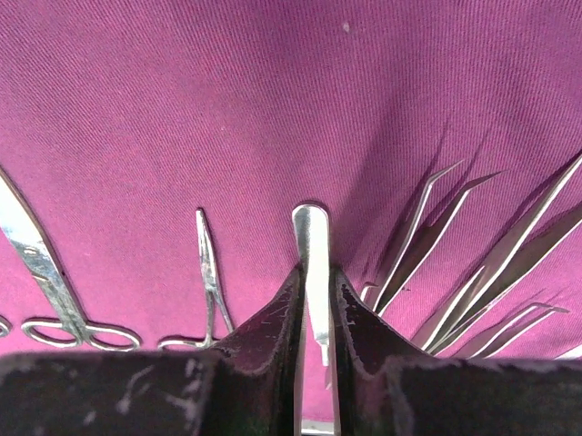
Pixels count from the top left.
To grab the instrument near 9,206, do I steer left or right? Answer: left
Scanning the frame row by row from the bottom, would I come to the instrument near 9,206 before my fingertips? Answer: no
